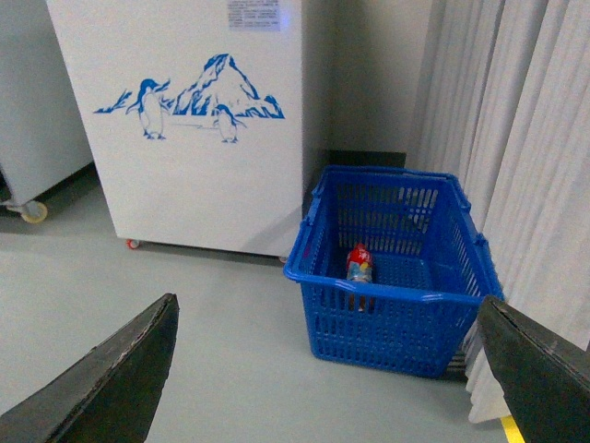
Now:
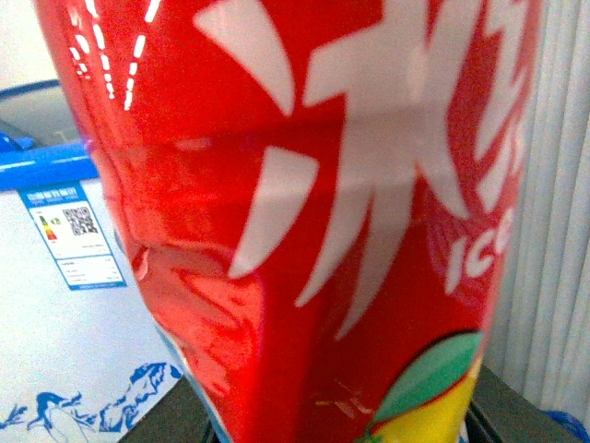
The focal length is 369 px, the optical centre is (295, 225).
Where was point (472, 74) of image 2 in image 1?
out of view
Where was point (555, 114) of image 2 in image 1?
out of view
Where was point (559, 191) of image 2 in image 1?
out of view
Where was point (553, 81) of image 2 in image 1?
out of view
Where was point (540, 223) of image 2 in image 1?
out of view
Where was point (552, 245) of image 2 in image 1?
out of view
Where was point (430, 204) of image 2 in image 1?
out of view
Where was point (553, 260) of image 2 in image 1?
out of view
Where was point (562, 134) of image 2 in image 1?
out of view
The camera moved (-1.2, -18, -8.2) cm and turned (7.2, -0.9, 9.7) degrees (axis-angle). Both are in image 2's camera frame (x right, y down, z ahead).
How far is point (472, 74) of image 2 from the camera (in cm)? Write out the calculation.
Match in image 1: out of view, so can't triangulate
Estimated depth ≈ 6.3 cm
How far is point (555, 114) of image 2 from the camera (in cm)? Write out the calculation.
Match in image 1: out of view, so can't triangulate
Estimated depth ≈ 44.7 cm
